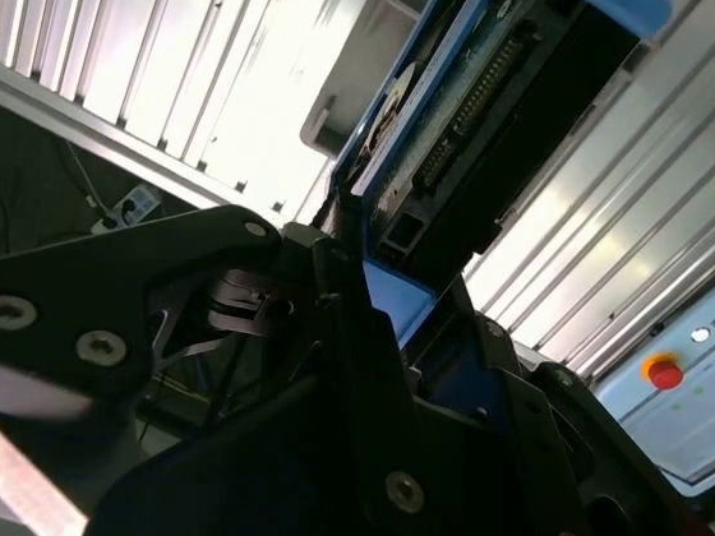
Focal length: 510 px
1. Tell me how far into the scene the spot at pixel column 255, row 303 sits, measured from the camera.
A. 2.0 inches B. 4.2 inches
B. 4.2 inches
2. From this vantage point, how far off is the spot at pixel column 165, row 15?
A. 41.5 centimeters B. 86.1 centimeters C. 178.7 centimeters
A. 41.5 centimeters
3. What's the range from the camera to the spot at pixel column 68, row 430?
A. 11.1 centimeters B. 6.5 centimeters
B. 6.5 centimeters
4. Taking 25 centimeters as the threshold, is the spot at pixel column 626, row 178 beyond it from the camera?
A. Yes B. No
A. Yes
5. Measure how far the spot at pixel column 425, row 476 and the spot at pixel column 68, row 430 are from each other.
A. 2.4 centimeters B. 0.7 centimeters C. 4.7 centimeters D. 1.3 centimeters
C. 4.7 centimeters
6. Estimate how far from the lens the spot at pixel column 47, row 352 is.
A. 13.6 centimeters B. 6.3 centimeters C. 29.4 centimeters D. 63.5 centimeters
B. 6.3 centimeters
